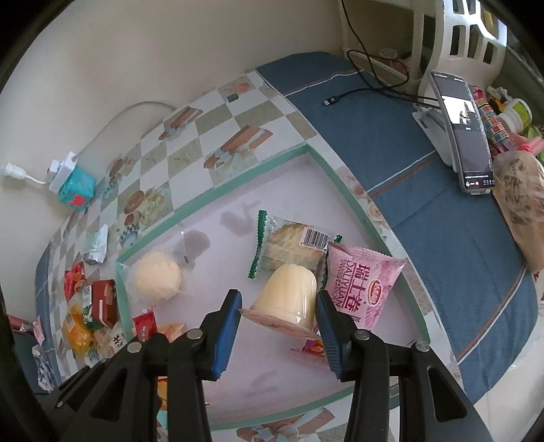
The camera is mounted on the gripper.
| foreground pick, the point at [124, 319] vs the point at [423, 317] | The point at [423, 317]. |
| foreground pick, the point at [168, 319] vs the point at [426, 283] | The point at [426, 283]. |
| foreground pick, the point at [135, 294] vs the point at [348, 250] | The point at [348, 250]. |
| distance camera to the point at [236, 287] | 20.5 cm. |
